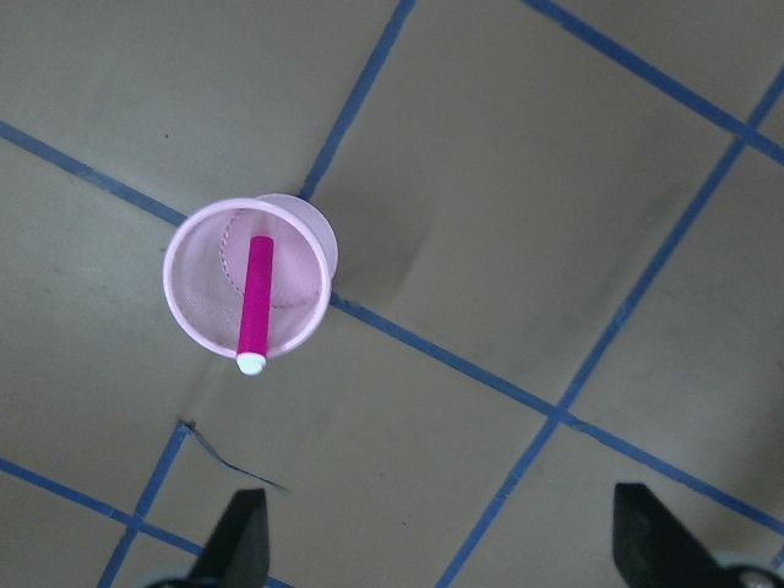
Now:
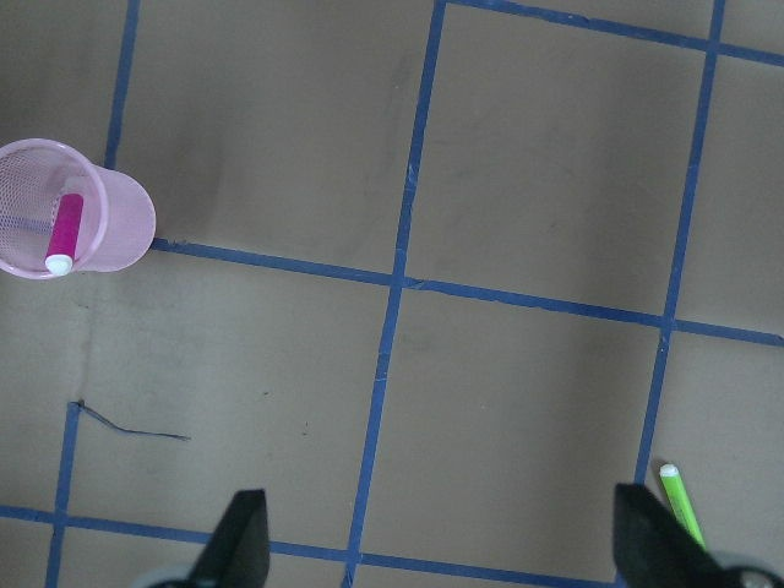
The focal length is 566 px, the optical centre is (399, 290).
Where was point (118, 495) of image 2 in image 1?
[199, 519]
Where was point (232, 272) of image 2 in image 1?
[392, 350]
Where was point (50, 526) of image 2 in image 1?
[124, 526]
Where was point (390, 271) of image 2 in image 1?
[554, 402]
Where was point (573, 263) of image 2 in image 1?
[738, 455]
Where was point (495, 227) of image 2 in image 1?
[680, 395]
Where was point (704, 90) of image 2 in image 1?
out of view
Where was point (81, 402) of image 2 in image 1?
[192, 424]
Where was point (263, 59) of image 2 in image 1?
[518, 134]
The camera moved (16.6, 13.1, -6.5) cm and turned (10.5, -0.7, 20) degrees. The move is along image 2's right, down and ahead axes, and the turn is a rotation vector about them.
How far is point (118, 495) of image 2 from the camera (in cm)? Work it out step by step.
In image 1: (199, 519)
Lens distortion: small
With the camera's turn undone = (199, 519) rotated by (-10.5, 0.7, -20) degrees = (304, 710)
Disparity in y = 710 - 495 = 215 px
Pixels from centre = 710 - 290 = 420 px
Depth = (focal length * move down - pixels from centre * move ahead) / disparity = (566 * 13.1 - 420 * (-6.5)) / 215 = (7414.6 - (-2730)) / 215 = 10144.6 / 215 = 47.2 cm
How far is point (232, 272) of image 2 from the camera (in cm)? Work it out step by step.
In image 1: (392, 350)
Lens distortion: small
With the camera's turn undone = (392, 350) rotated by (-10.5, 0.7, -20) degrees = (439, 454)
Disparity in x = 439 - 232 = 207 px
Pixels from centre = 439 - 399 = 40 px
Depth = (focal length * move right - pixels from centre * move ahead) / disparity = (566 * 16.6 - 40 * (-6.5)) / 207 = (9395.6 - (-260)) / 207 = 9655.6 / 207 = 46.6 cm
